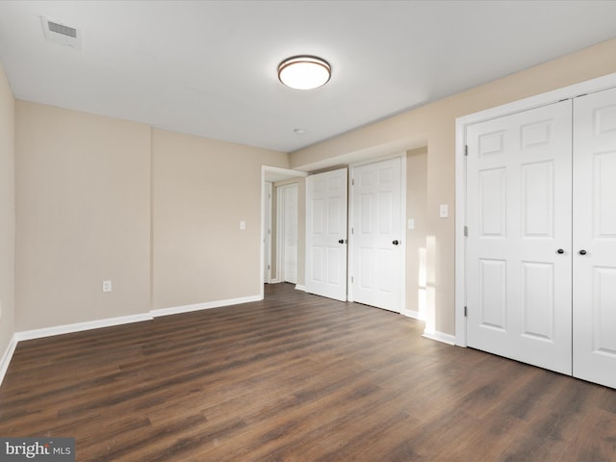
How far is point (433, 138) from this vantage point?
3121 mm

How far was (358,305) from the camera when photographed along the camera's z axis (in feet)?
14.6

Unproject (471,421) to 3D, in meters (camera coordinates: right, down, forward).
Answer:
(0.94, 1.09, 1.73)

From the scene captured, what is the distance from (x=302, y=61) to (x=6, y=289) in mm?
3071

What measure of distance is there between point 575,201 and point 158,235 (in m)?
4.28

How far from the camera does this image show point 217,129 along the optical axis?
3957 mm

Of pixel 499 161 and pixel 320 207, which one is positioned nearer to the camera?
pixel 499 161

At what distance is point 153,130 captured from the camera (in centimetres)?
387

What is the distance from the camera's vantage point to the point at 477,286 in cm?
278

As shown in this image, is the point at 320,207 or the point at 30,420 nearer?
the point at 30,420

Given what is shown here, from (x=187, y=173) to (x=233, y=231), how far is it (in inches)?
41.2

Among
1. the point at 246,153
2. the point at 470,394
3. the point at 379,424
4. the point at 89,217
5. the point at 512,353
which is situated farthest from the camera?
the point at 246,153

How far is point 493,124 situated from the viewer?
8.83ft

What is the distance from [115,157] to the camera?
11.6 feet

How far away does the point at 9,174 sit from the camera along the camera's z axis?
8.73 feet

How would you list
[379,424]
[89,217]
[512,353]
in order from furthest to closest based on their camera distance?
[89,217] > [512,353] > [379,424]

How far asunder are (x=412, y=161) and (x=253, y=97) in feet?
7.03

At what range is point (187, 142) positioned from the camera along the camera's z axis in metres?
4.14

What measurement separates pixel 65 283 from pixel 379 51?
3.78 metres

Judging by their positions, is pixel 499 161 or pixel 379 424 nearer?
pixel 379 424

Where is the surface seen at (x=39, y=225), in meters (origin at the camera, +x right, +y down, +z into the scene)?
(-2.76, -0.05, 3.10)

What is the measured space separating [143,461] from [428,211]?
298 cm

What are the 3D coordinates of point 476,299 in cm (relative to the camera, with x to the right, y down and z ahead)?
(156, 64, 279)
